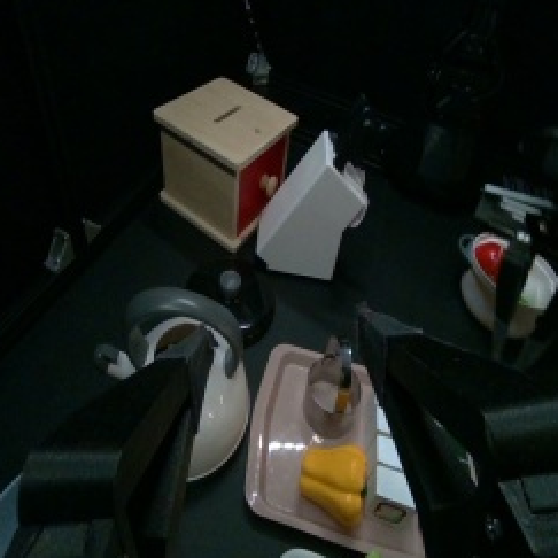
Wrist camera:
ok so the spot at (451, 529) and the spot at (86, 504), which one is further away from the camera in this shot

The spot at (451, 529).

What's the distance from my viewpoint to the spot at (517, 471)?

7.2 cm.

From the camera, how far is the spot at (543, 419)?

7.3 cm.

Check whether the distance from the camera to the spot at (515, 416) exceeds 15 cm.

No.

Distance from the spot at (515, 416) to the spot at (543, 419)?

0.6 cm.

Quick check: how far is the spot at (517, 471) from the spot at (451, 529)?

3.6 cm.

